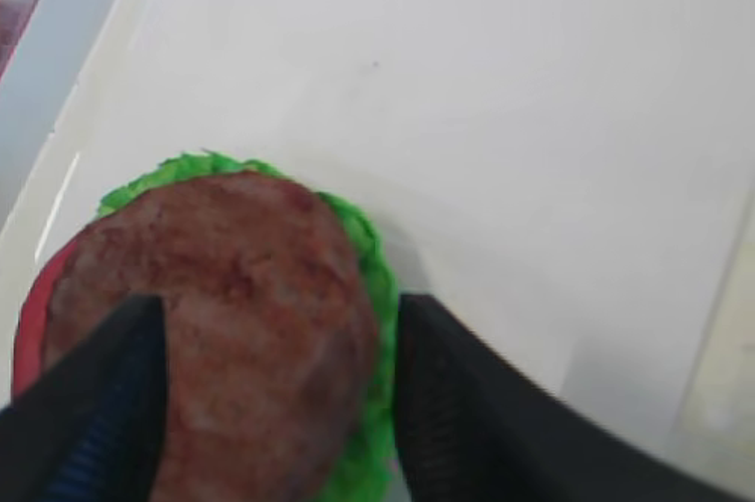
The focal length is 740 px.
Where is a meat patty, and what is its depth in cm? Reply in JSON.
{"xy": [248, 259], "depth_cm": 16.0}
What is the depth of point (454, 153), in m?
0.203
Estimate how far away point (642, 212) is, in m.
0.180
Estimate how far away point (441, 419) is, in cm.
9.4
